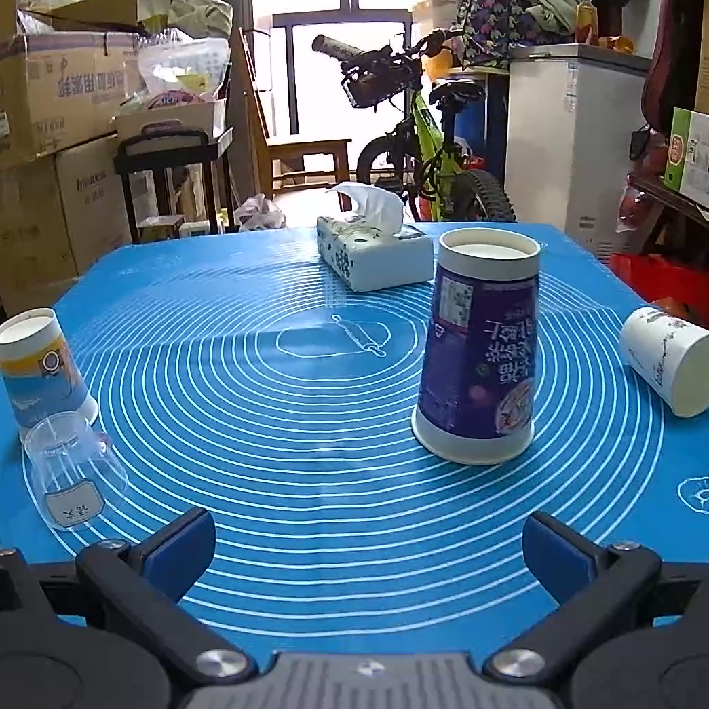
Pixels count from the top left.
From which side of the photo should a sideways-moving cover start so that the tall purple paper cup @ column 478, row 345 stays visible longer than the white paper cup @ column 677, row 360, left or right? right
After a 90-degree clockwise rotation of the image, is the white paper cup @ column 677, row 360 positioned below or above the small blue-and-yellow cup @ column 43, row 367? below
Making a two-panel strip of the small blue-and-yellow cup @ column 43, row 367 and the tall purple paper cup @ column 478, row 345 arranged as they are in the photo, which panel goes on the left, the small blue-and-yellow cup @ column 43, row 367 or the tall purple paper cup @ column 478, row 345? the small blue-and-yellow cup
